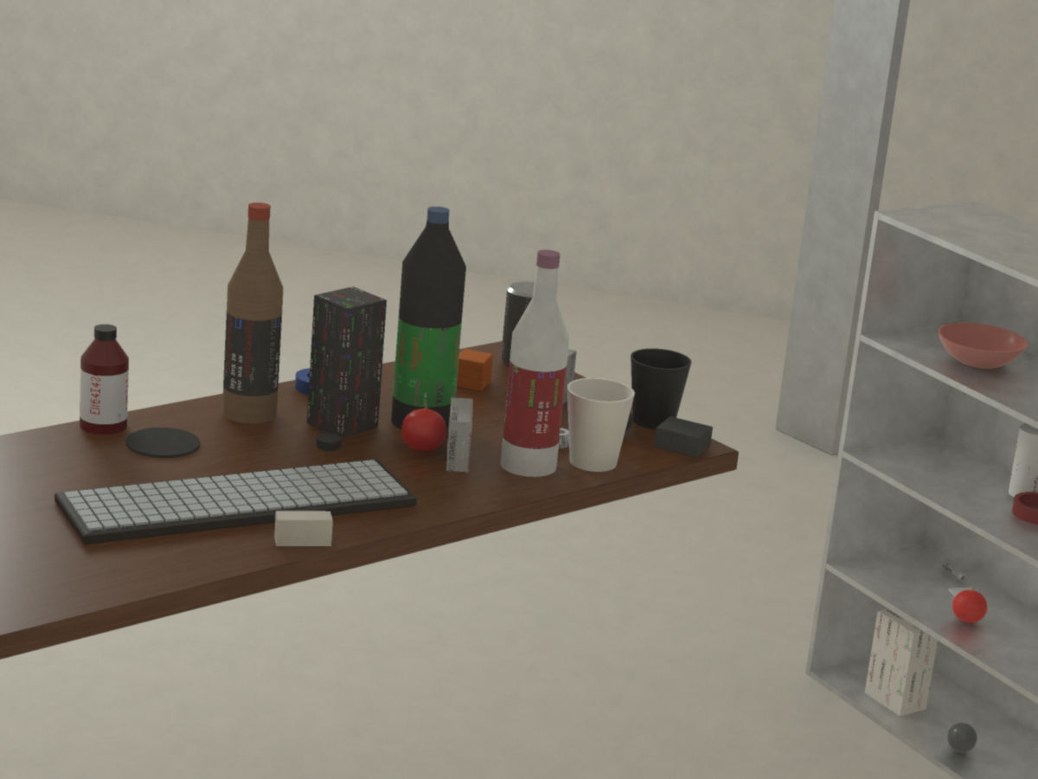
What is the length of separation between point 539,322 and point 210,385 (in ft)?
8.586

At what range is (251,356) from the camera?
2956mm

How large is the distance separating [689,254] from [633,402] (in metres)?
3.158

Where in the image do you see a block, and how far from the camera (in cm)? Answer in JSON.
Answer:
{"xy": [303, 529], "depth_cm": 262.2}

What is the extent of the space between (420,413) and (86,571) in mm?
585

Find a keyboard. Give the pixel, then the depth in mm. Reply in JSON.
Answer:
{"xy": [229, 500], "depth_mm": 2705}

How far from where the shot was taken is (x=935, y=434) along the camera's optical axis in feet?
13.499

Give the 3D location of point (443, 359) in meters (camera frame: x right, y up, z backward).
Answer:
(-0.104, 0.041, -2.979)

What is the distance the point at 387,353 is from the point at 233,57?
4.007 feet

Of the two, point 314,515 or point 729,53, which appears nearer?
point 314,515

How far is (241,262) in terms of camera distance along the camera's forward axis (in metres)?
2.937

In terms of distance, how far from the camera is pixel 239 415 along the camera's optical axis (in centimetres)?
298.7

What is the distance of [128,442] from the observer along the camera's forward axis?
287.8cm

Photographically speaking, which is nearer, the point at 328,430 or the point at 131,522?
the point at 131,522

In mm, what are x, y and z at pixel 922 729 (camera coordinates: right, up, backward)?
(740, -623, -3977)

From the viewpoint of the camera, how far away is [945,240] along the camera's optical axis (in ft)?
12.168

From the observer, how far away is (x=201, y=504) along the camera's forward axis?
2687 millimetres

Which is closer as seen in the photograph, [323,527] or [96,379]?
[323,527]

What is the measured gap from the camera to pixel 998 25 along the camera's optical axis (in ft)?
19.102
